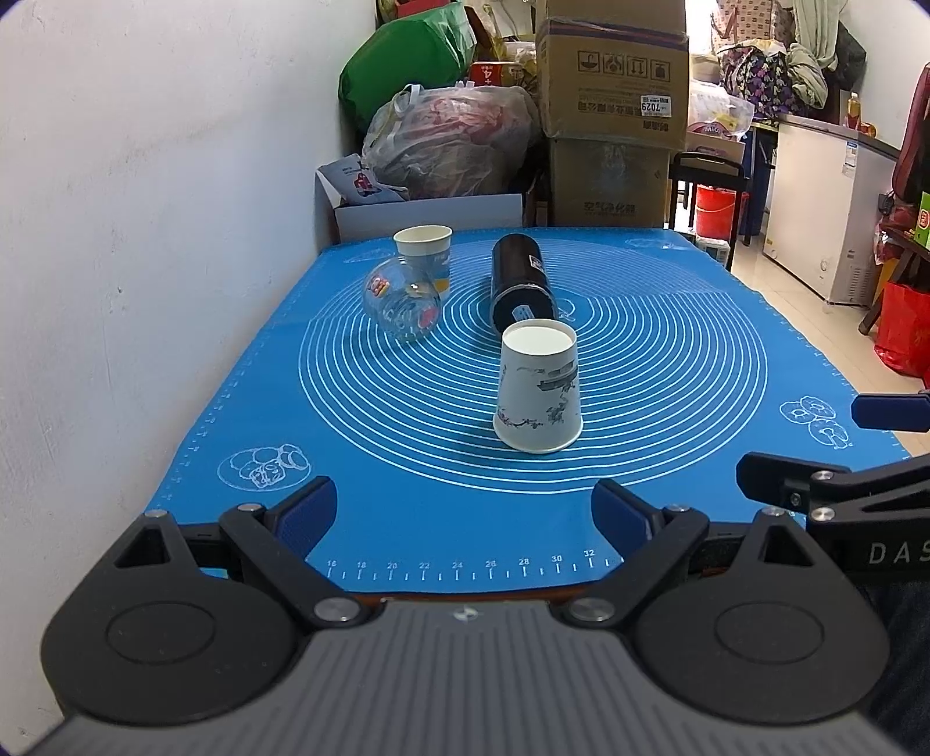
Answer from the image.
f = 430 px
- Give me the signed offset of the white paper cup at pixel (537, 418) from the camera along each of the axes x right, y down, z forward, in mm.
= [48, 25, 296]
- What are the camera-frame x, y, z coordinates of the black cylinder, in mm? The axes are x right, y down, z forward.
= [50, -82, 400]
